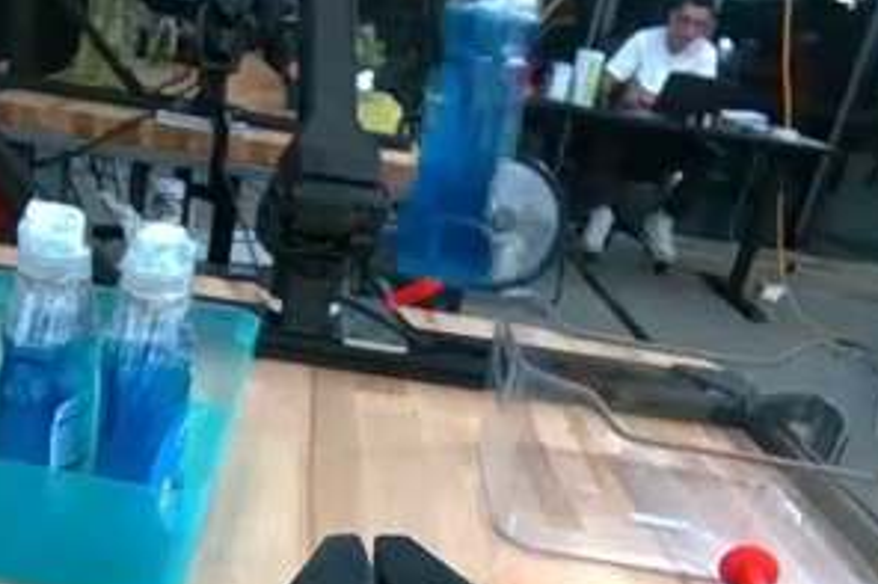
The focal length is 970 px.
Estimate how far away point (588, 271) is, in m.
4.338
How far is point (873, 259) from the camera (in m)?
4.462
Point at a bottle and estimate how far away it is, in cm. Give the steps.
Pixel: (48, 369)
Opposite edges: (40, 462), (58, 205)
Apparent size = sqrt((58 - 40)^2 + (462 - 205)^2) = 258 px
Real size: about 11.1 cm
Depth = focal length * real size / apparent size = 970 * 11.1 / 258 = 41.7 cm
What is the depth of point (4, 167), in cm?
70.0
